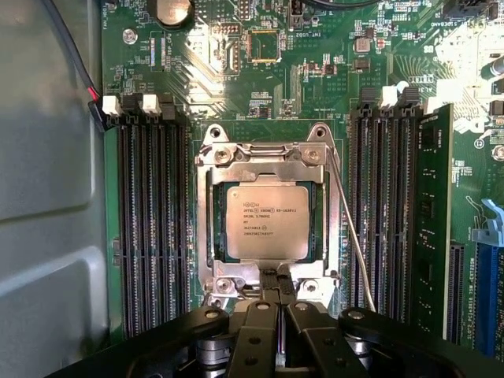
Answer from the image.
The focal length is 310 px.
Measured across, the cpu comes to 42 millimeters.
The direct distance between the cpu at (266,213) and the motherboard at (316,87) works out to 71 millimeters.
